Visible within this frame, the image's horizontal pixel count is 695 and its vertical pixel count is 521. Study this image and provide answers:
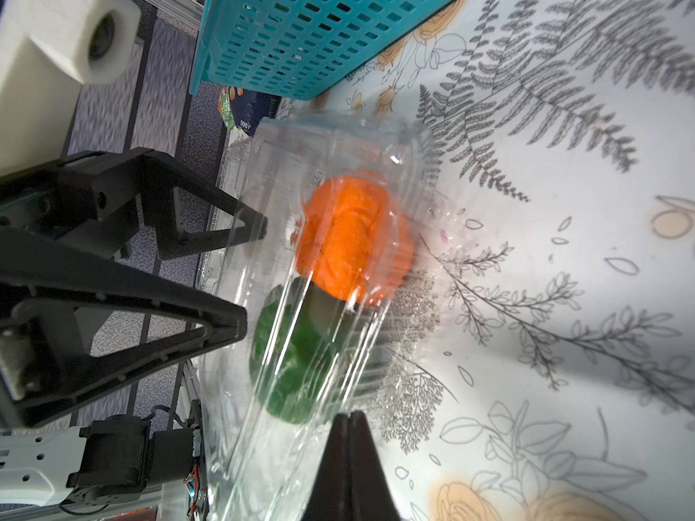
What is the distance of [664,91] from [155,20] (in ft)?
2.856

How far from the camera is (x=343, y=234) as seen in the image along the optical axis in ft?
0.410

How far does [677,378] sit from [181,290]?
0.151m

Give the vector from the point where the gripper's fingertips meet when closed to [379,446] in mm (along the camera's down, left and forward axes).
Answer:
(39, -17, 56)

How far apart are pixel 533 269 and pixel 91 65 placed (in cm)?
18.0

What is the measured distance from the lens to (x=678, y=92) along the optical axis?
8.3 centimetres

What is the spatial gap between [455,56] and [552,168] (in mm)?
84

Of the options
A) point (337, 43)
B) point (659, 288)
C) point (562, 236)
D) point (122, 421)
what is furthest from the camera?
point (122, 421)

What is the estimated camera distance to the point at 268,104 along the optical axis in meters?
0.388

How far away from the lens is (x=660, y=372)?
77 millimetres

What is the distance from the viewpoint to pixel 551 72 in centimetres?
11.2

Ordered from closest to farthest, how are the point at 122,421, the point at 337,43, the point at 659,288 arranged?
the point at 659,288
the point at 337,43
the point at 122,421

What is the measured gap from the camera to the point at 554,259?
0.101 metres

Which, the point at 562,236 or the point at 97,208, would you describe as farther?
the point at 97,208

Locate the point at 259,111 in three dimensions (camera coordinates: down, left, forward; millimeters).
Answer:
(-184, 117, 386)

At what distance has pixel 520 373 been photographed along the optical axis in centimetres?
10.4

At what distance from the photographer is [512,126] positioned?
0.121m

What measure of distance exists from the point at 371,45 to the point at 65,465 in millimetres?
496

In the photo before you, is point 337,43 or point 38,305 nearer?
point 38,305

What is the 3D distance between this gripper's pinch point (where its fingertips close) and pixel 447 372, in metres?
0.054

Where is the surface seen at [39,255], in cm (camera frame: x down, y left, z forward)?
(-0.2, 9.4, 8.8)

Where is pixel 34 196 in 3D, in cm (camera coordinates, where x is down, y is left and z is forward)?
(-2.4, 12.8, 11.8)

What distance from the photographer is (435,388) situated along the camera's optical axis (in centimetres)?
13.0

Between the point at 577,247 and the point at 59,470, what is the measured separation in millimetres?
499

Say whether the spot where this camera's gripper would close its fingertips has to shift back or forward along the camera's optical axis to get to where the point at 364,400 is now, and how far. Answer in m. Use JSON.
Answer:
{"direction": "forward", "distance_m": 0.064}

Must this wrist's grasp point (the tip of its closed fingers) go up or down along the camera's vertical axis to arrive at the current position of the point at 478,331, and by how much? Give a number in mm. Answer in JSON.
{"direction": "up", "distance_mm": 24}
